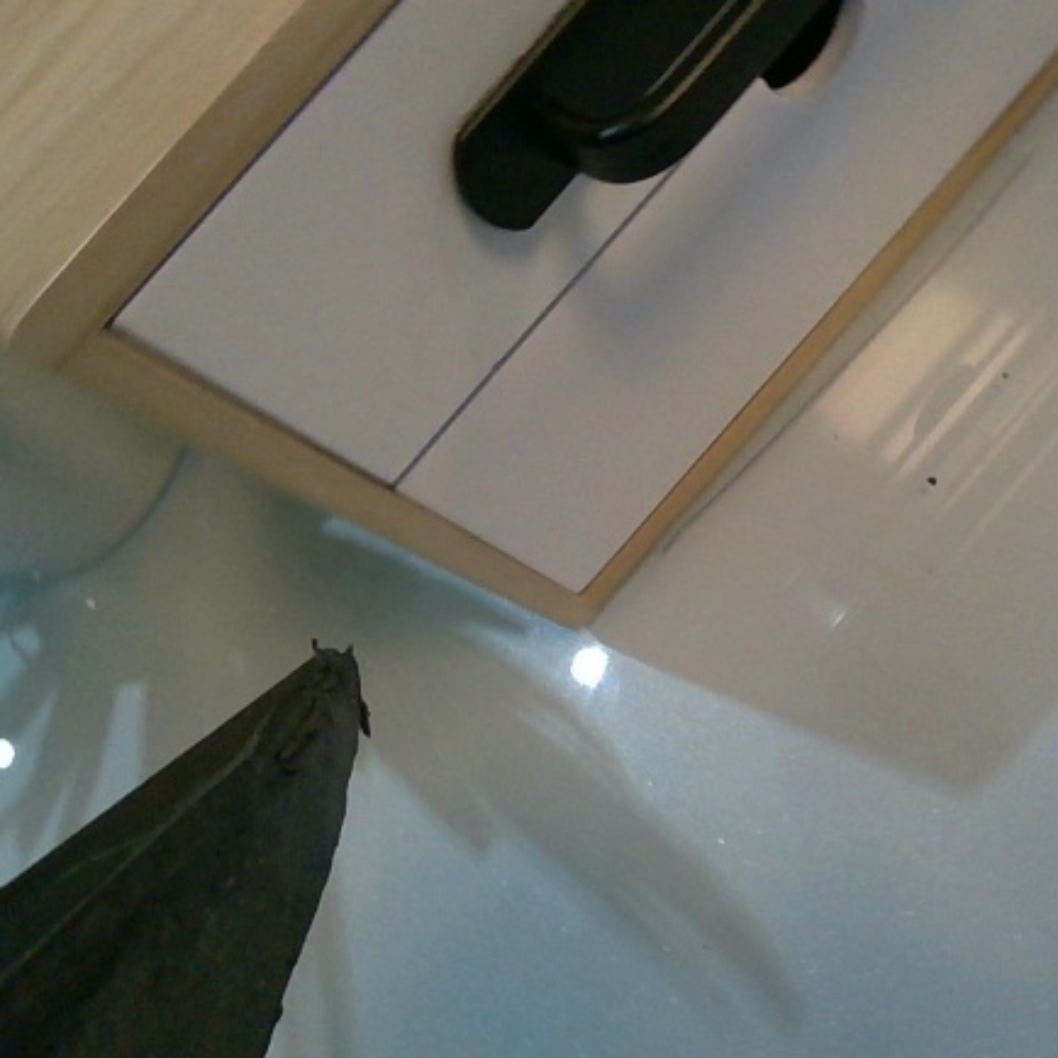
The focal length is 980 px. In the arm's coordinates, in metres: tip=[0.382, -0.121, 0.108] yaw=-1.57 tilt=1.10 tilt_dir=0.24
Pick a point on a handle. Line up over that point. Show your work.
Handle: at (664, 35)
Going straight down, the gripper lands at: (989, 912)
Error right in the image ≈ -0.020 m
Error up in the image ≈ 0.146 m
Image right, in the arm's axes = (cos(yaw), sin(yaw)) = (cos(-1.57), sin(-1.57)) = (0.001, -1.000)
Image up, in the arm's axes = (-sin(yaw), cos(yaw)) = (1.000, 0.001)
Move = error right × image right + error up × image up = -0.020 × (0.001, -1.000) + 0.146 × (1.000, 0.001) = (0.146, 0.020) m
Goal = tip + move = (0.382, -0.121) + (0.146, 0.020) = (0.528, -0.101) m
Length of the move = √(0.146² + 0.020²) = 0.147 m
Lined up before the move (within 0.02 m)? 0.147 ≥ 0.02, so no
